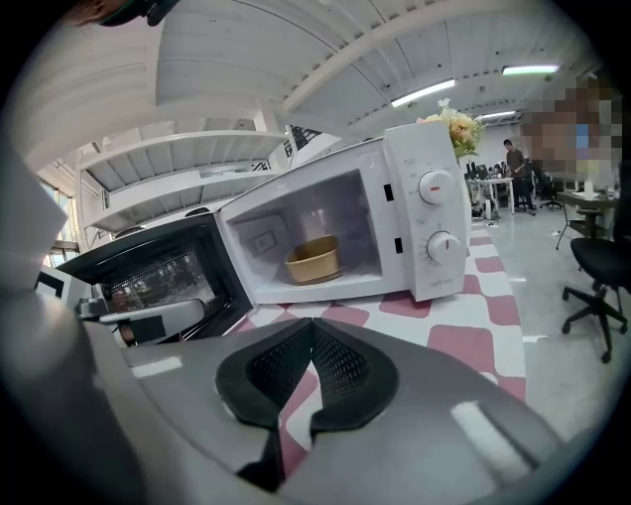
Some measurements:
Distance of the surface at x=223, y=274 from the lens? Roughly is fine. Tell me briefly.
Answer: The camera depth at the surface at x=223, y=274 is 284 millimetres.
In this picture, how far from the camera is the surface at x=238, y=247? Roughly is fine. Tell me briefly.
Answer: The surface at x=238, y=247 is at a depth of 310 millimetres.
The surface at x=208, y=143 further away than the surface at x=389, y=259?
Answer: yes
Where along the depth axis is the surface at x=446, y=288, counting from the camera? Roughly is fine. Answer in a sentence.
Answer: The camera sees the surface at x=446, y=288 at a depth of 175 millimetres.
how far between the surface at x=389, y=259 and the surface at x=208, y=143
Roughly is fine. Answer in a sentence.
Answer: The 3D distance between the surface at x=389, y=259 and the surface at x=208, y=143 comes to 1620 millimetres.
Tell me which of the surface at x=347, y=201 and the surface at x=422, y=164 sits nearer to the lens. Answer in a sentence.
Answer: Checking the surface at x=347, y=201 against the surface at x=422, y=164, the one with less depth is the surface at x=422, y=164.
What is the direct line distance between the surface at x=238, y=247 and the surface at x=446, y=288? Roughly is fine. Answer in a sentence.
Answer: A straight line from the surface at x=238, y=247 to the surface at x=446, y=288 would be 391 millimetres long.
